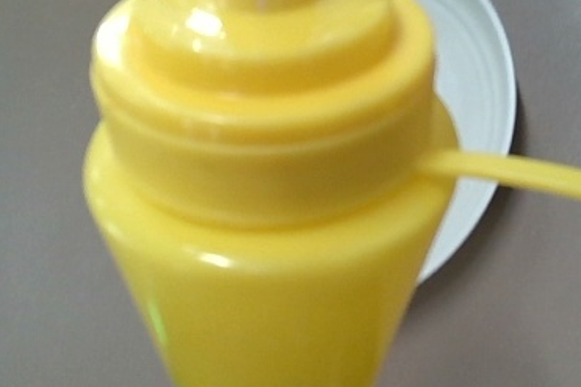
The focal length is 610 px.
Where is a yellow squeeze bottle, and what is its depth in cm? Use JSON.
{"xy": [268, 213], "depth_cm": 6.6}
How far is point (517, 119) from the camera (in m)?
0.287
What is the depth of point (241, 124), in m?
0.061
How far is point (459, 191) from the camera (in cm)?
27.7
